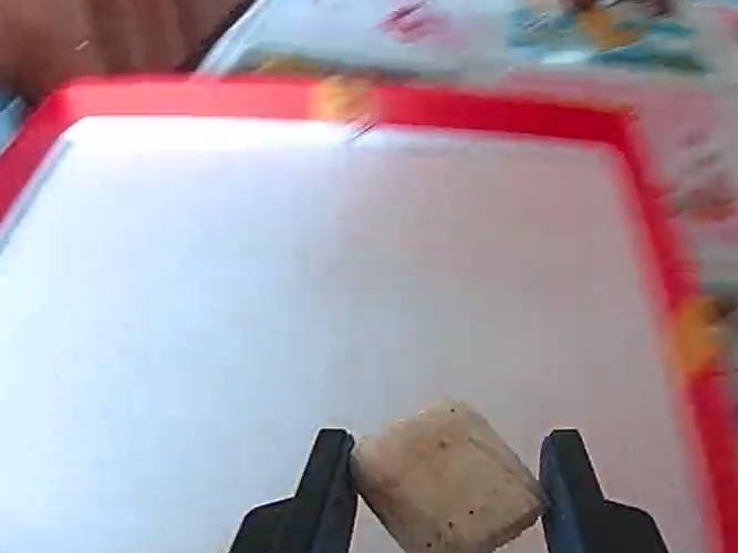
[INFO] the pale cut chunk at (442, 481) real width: 2.3 cm
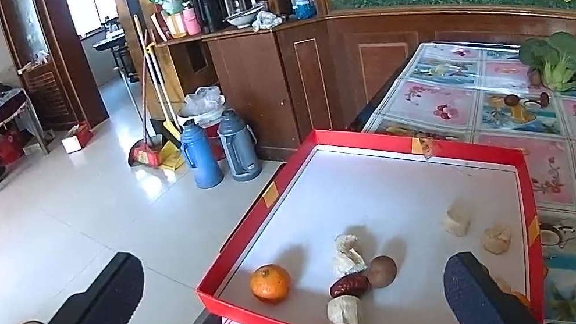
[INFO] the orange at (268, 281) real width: 3.1 cm
